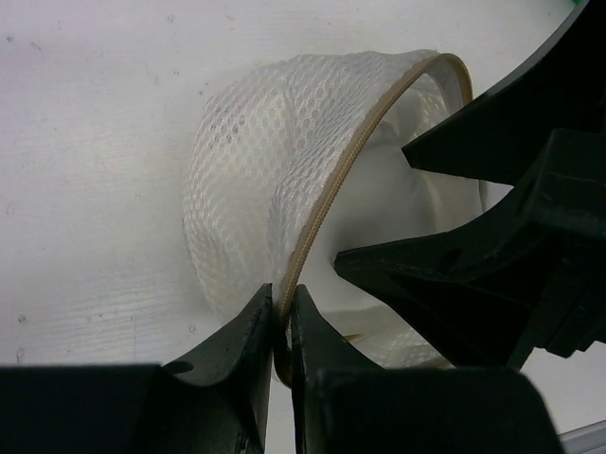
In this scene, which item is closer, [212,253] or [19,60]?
[212,253]

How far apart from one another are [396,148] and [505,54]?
0.147 meters

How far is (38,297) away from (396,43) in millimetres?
273

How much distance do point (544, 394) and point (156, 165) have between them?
22.3 centimetres

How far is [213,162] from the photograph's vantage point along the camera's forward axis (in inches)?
6.43

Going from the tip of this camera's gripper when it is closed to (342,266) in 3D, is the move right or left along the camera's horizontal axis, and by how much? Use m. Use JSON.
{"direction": "right", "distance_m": 0.023}

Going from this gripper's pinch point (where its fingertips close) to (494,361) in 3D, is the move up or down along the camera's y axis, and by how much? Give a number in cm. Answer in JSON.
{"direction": "down", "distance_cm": 2.2}

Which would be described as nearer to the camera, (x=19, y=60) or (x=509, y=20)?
(x=19, y=60)

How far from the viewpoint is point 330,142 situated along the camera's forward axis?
128 millimetres

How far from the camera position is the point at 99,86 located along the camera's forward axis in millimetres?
209

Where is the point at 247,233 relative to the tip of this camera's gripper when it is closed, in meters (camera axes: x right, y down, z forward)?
(-0.020, -0.023, 0.018)

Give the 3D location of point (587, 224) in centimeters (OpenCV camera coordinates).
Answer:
(4.8, -0.1, 6.3)

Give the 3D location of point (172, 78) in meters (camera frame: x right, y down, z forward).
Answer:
(-0.081, -0.090, 0.218)

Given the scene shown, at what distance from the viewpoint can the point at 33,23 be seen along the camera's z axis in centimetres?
20.1

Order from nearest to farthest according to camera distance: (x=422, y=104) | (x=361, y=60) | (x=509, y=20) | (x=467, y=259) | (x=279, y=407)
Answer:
(x=467, y=259)
(x=361, y=60)
(x=422, y=104)
(x=279, y=407)
(x=509, y=20)

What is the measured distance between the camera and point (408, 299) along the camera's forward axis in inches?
5.72

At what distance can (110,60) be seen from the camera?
21.0 centimetres

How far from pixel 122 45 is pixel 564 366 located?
0.393m

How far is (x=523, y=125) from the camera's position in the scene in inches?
5.99

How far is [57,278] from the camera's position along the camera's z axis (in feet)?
0.686

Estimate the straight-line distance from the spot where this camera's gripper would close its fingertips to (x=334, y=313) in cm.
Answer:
5.5

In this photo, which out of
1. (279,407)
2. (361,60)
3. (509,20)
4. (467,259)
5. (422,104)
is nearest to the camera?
(467,259)

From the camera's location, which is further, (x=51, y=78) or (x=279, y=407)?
(x=279, y=407)

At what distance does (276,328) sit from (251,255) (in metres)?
0.053

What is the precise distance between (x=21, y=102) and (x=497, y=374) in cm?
25.7

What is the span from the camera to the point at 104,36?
209mm

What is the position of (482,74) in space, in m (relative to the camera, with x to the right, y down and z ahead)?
(0.126, -0.113, 0.265)
